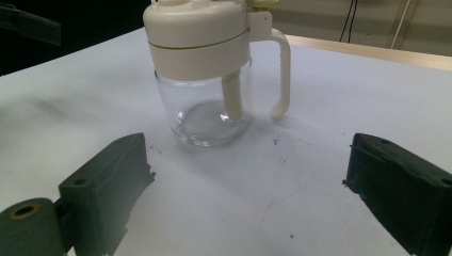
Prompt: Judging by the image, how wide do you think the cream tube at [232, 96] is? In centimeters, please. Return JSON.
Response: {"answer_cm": 1.5}

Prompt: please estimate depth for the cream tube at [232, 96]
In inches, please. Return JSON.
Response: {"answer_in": 7.4}

